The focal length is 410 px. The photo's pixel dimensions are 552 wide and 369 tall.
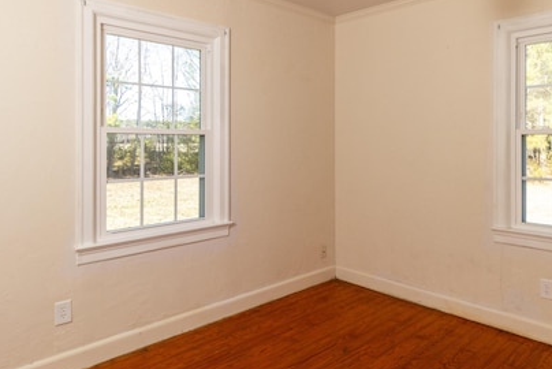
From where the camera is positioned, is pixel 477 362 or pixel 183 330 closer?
pixel 477 362

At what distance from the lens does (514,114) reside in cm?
278

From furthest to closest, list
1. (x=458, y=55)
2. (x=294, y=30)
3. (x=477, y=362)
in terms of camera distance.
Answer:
(x=294, y=30)
(x=458, y=55)
(x=477, y=362)

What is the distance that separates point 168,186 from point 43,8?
134cm

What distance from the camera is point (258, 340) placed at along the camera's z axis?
302 centimetres

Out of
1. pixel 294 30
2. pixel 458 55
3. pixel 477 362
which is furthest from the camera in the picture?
pixel 294 30

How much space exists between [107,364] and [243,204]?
137cm

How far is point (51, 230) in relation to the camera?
2.67m

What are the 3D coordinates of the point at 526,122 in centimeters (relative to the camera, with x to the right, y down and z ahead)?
(184, -45, 278)

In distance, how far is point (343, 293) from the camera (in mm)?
3801

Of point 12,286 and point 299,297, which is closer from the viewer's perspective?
point 12,286

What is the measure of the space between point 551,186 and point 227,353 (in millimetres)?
2472

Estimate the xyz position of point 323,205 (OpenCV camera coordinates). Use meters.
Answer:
(0.48, 0.20, 4.08)

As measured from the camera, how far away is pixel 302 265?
13.0ft

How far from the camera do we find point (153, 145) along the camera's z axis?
121 inches

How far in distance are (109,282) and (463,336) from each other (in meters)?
2.40

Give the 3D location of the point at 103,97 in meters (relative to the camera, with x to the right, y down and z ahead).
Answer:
(-1.08, -0.57, 2.80)

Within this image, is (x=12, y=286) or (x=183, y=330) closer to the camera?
(x=12, y=286)

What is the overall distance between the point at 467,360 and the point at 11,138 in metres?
2.99

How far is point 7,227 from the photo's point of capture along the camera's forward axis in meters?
2.55

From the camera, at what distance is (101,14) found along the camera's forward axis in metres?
2.71

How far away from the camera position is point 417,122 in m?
3.37

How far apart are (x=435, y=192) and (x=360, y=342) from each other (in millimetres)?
1306
